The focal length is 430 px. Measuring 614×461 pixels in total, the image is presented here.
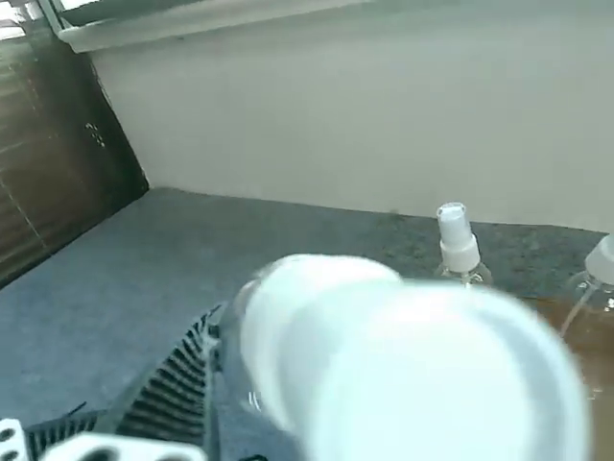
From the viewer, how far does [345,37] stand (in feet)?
1.442

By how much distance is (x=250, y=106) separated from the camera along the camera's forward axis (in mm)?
553

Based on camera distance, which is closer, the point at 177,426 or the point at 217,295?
the point at 177,426

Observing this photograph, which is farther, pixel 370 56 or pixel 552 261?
pixel 370 56

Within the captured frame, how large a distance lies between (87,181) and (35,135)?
0.103m

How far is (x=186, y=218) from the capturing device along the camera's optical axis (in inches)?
25.71

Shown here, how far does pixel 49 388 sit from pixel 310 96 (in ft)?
1.332

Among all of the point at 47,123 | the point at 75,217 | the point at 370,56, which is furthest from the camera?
the point at 75,217

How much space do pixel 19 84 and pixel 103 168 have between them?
0.169 m

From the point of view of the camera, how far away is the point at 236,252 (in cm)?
54.5

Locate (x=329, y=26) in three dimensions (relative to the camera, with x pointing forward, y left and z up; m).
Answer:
(0.442, -0.011, 0.208)

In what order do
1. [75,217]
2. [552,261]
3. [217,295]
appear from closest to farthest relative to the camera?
1. [552,261]
2. [217,295]
3. [75,217]

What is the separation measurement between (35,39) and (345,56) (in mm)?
488

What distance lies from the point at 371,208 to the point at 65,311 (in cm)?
39.3

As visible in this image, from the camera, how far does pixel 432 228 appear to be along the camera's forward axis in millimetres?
490

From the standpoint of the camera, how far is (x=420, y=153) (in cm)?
46.9

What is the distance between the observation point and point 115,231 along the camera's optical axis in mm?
675

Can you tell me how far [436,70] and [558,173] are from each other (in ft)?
0.495

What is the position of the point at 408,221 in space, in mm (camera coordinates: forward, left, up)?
(511, -106, 11)

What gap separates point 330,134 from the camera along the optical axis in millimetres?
516

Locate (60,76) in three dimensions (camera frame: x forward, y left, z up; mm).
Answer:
(666, 395, 237)

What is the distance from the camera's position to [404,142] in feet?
1.549

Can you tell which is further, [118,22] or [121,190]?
[121,190]
